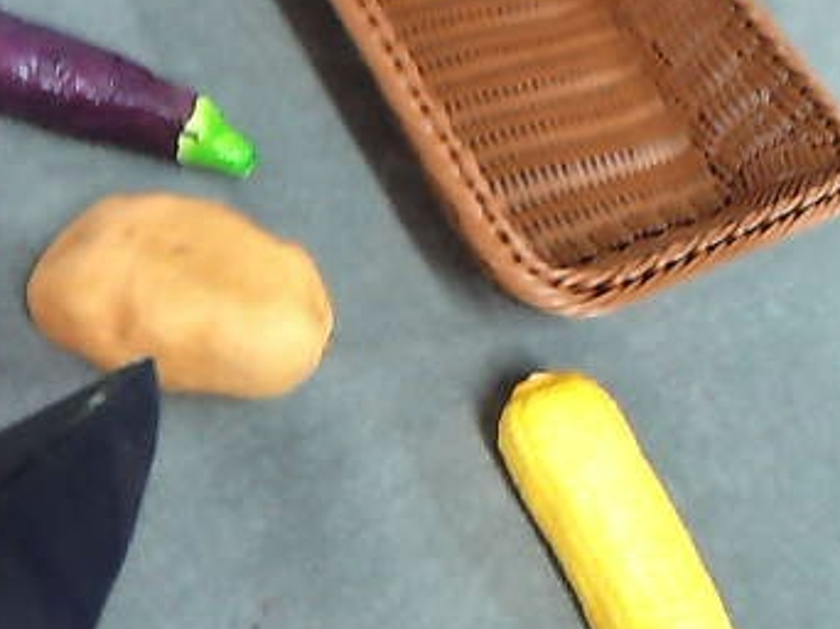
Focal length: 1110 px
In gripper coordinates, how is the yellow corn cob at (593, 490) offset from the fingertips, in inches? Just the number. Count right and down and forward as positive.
(+0.7, +6.3, +7.7)
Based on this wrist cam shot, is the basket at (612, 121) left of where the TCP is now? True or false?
false
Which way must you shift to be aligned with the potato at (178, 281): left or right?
left
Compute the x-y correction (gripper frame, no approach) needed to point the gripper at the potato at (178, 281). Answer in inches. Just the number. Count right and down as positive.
(-4.3, +3.2)
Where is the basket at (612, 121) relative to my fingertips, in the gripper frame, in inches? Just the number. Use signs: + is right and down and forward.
(+1.4, +3.7, +15.2)
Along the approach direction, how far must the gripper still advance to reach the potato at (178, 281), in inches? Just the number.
7.6
